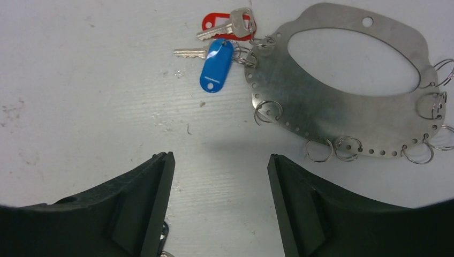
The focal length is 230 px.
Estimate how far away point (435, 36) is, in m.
0.193
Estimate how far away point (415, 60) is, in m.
0.196
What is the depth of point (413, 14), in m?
0.193
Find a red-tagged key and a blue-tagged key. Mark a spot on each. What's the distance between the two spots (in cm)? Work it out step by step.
Red-tagged key: pixel (217, 22), depth: about 21.1 cm
Blue-tagged key: pixel (217, 66), depth: about 21.0 cm
Offset in the image plane: about 4.0 cm
Depth offset = 21.1 - 21.0 = 0.1 cm
Straight-line distance = sqrt(offset in the image plane^2 + depth offset^2) = sqrt(4.0^2 + 0.1^2) = 4.0 cm
